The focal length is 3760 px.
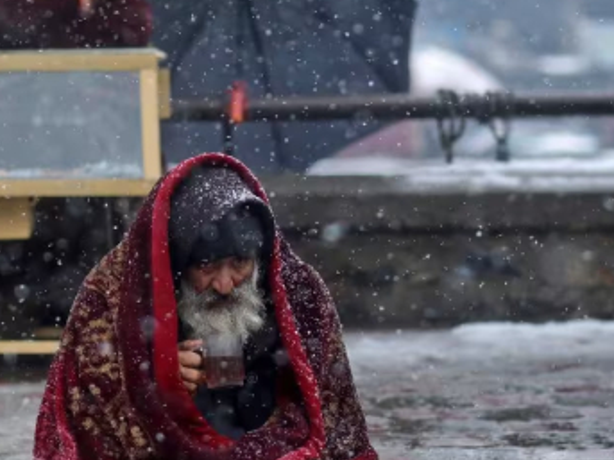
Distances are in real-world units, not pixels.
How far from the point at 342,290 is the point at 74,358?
8428 millimetres

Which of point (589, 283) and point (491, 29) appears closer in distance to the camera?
point (589, 283)

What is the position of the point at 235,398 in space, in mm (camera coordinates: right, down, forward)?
(-182, 429, 9584)

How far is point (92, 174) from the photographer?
14.8m

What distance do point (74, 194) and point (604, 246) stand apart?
12.5 feet

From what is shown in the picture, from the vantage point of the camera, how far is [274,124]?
60.6 feet

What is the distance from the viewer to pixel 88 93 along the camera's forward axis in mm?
14802

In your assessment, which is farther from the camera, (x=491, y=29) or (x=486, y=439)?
(x=491, y=29)

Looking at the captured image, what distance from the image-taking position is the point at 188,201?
9.15 metres

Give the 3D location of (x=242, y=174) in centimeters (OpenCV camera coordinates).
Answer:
(-16, -14, 937)

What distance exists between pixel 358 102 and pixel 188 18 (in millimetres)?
951

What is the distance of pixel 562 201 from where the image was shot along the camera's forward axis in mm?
17597

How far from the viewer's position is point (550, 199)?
17.6m

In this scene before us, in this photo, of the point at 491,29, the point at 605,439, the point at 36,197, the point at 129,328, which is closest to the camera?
the point at 129,328

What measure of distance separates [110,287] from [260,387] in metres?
0.48

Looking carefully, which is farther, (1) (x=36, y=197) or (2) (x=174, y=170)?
(1) (x=36, y=197)

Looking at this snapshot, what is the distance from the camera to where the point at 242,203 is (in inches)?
357

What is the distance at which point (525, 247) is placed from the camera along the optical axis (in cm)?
1777

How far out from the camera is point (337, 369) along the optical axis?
378 inches

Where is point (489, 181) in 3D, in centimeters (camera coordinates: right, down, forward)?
(88, -23, 1825)

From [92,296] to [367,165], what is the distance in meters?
21.2

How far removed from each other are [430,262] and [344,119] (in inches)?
46.7

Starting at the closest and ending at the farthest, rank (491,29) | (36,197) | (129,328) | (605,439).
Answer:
(129,328) < (605,439) < (36,197) < (491,29)
